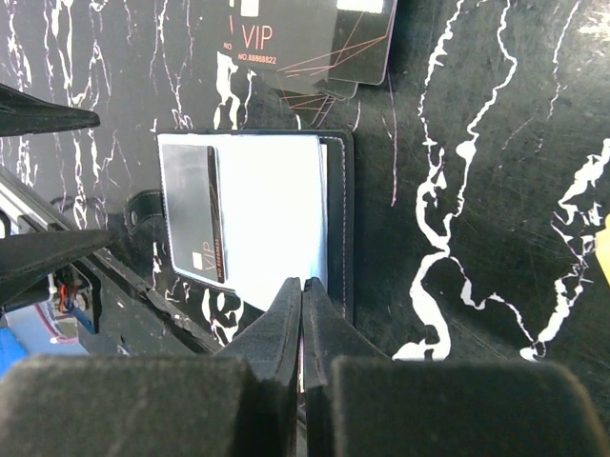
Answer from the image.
Estimate depth: the point at (236, 329). [centimeters] A rough figure will do. Return JSON.
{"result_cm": 28}
Distance of the point at (270, 284) relative to the point at (141, 189) in centimeters? A rough figure will do. Return JSON.
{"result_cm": 15}
Need depth of the point at (489, 160) from the camera. [centimeters] A rough figure will do. Return JSON.
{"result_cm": 15}
What's the depth to the point at (410, 271) in centimeters? A rough figure will do. Return JSON.
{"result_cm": 18}
Distance from the point at (410, 271) to the point at (489, 160) in centimeters? A rough figure will do. Return JSON.
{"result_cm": 6}
